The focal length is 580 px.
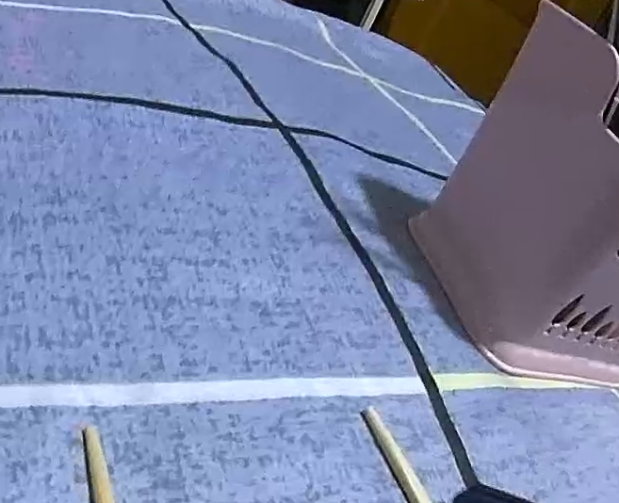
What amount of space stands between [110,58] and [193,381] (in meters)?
0.214

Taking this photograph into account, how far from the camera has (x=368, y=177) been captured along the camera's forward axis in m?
0.311

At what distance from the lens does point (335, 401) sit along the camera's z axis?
0.177 meters

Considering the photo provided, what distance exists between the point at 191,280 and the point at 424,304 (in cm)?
10.5

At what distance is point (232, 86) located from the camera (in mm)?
324

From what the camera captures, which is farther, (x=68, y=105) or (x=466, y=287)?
(x=466, y=287)

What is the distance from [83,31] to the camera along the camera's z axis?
31.8 cm

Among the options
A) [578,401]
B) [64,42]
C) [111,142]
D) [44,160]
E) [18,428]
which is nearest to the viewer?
[18,428]

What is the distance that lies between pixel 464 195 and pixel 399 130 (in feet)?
0.489

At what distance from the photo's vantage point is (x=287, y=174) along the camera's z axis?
0.269 meters

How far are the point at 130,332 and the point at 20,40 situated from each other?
8.43 inches

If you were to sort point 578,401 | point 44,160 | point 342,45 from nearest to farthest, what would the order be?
point 44,160 < point 578,401 < point 342,45

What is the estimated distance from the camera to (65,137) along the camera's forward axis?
0.719ft

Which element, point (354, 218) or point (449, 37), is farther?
point (449, 37)

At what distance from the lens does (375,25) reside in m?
1.570

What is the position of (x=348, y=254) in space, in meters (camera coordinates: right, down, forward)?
(0.016, 0.001, 0.243)

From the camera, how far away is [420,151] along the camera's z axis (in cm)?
39.5

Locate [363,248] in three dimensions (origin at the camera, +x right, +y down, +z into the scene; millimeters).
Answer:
(23, -2, 252)

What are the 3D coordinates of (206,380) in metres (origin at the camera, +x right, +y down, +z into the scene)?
(-0.029, 0.036, 0.158)

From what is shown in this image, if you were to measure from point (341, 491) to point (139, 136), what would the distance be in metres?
0.167

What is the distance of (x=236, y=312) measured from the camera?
186 millimetres

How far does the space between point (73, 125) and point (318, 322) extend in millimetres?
129
